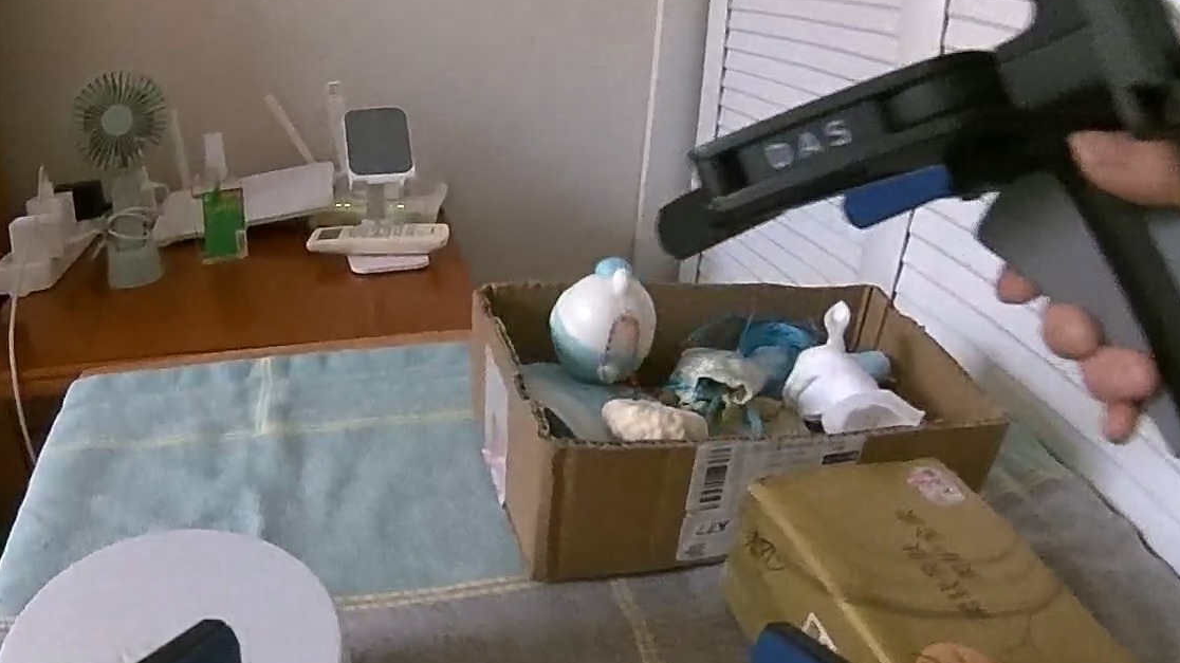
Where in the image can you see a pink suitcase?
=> Not found
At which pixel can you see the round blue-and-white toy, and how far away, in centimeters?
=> column 602, row 335, 32.8 cm
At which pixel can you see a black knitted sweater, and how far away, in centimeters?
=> Black knitted sweater not found
